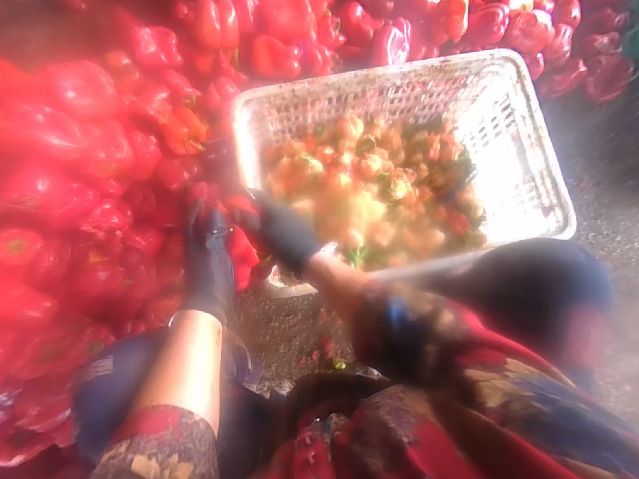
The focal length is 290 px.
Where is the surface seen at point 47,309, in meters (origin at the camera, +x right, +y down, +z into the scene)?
(-0.534, 0.139, 0.577)

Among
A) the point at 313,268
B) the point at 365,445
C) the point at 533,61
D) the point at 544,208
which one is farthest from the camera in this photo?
the point at 533,61

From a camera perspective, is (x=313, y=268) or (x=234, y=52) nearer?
(x=313, y=268)

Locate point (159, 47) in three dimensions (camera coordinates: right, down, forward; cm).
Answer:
(-32.5, -39.3, 59.8)

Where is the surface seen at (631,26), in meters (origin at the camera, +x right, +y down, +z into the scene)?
(0.911, -0.620, 0.851)

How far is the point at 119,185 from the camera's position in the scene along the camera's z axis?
611mm

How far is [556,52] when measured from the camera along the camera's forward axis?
748mm

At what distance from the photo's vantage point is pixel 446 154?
66.3 centimetres

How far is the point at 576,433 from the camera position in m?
0.154

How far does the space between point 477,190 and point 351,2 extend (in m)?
0.549

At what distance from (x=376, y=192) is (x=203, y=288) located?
375 mm

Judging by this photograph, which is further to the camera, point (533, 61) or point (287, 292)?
point (533, 61)

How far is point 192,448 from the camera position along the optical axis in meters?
0.248

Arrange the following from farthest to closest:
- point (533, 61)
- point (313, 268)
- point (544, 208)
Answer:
point (533, 61) → point (544, 208) → point (313, 268)

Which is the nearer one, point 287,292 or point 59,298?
point 287,292

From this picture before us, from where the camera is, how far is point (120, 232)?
58.9cm

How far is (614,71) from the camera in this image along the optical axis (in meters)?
0.756

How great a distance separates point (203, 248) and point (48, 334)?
0.457 m

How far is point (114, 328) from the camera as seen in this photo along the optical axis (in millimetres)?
619

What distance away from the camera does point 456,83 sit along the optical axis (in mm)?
566

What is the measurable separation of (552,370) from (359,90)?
0.496 meters

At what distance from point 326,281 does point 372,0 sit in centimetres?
73.4

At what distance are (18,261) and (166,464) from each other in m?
0.591
